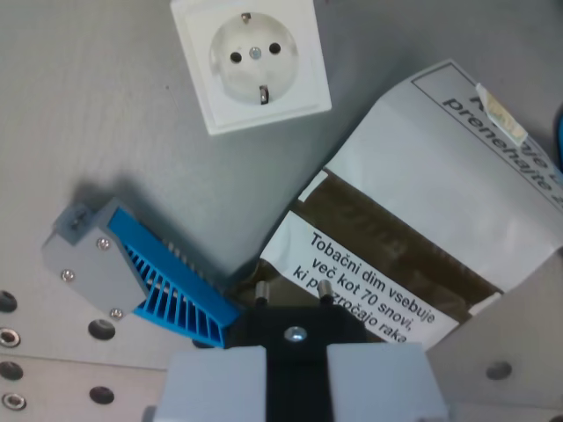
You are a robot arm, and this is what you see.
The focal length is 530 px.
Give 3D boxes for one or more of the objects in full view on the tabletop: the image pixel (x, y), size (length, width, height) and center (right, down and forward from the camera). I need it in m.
- blue gray plastic part: [179, 301], [0.101, 0.034, 0.034], [-0.071, 0.044, 0.330] m

